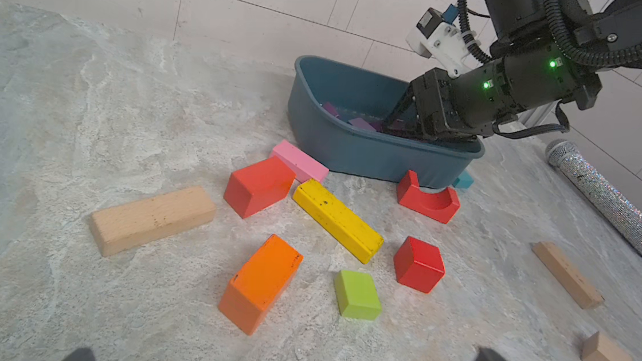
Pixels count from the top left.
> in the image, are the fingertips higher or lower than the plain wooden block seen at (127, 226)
lower
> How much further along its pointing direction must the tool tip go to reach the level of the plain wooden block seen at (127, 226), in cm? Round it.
16 centimetres
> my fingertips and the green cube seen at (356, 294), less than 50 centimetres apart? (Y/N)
Y
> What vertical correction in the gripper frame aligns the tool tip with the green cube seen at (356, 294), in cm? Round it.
down by 16 centimetres
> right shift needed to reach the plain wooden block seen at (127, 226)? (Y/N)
N
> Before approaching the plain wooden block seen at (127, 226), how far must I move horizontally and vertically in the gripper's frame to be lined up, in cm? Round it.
left by 12 centimetres, down by 9 centimetres
